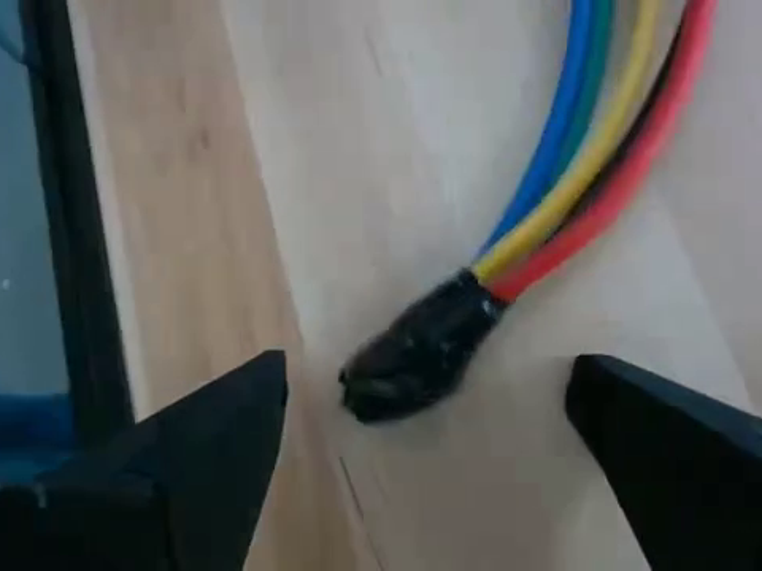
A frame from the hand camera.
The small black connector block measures 1.8 cm across.
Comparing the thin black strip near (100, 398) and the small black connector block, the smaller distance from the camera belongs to the small black connector block.
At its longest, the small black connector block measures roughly 3.7 cm.
